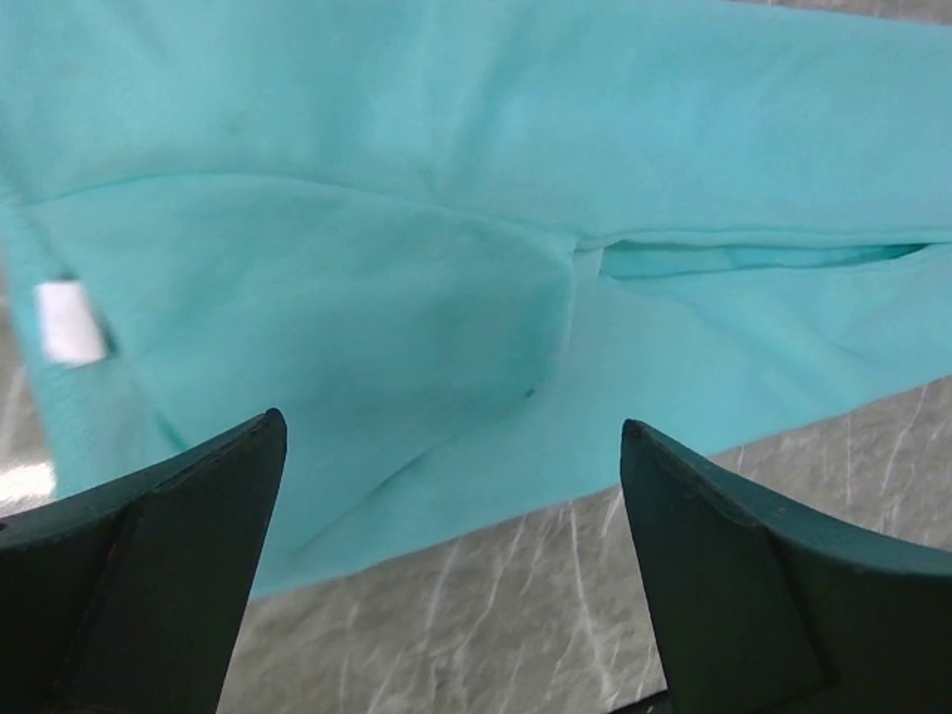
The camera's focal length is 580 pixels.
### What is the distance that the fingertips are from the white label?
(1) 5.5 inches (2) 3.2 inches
(1)

